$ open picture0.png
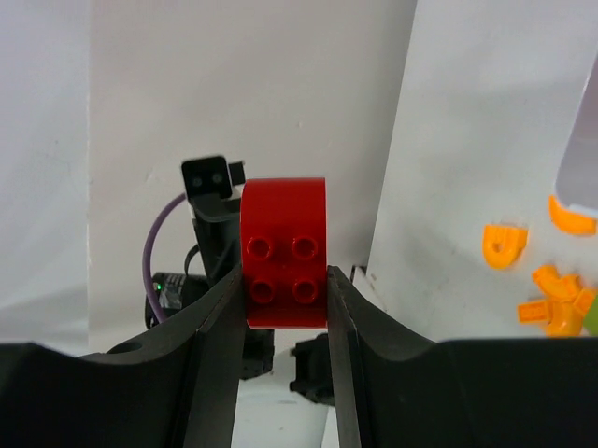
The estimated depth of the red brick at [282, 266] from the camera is 135 mm.
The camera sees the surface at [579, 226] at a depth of 252 mm.
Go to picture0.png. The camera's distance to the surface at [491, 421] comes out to 29 mm.
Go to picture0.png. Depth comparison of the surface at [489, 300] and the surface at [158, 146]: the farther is the surface at [158, 146].
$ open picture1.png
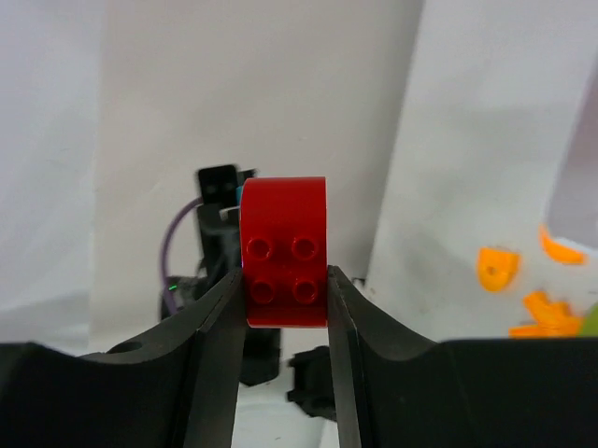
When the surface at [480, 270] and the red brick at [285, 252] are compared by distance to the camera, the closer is the red brick at [285, 252].
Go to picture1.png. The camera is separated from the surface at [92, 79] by 685 mm.
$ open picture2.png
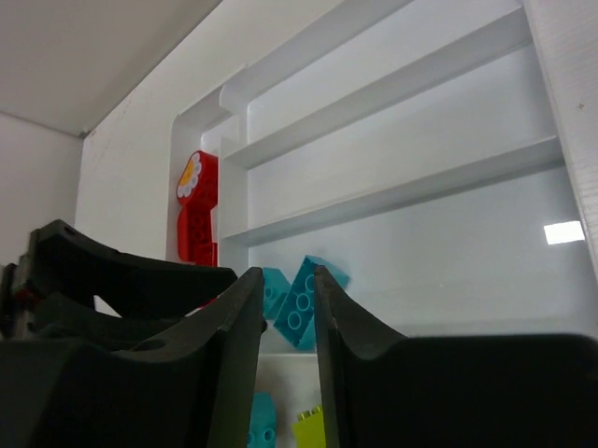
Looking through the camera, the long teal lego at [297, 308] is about 279 mm away.
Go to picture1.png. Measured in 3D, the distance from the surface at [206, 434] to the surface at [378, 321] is 46 mm.
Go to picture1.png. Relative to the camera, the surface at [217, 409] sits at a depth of 90 mm.
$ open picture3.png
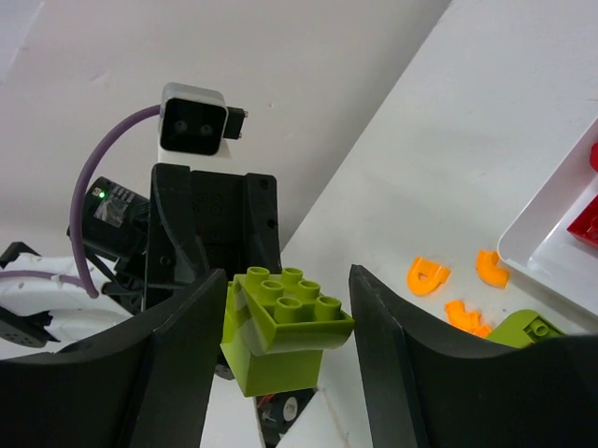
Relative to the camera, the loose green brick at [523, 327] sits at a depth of 259 mm.
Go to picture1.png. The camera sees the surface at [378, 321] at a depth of 88 mm.
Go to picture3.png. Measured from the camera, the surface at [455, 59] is 560 mm away.
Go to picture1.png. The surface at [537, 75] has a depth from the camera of 322 mm.
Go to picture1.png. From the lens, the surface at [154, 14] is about 638 mm away.
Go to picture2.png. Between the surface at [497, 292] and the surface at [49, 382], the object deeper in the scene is the surface at [497, 292].
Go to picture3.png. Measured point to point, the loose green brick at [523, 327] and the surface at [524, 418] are 263 mm apart.
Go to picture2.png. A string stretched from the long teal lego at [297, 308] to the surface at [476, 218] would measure 139 mm.
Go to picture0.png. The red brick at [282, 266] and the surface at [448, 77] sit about 443 mm from each other.
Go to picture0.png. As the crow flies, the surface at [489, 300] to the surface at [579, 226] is 119 mm.
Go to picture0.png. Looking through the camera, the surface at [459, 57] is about 450 mm away.
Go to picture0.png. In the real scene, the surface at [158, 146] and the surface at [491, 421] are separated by 726 mm, point to point.
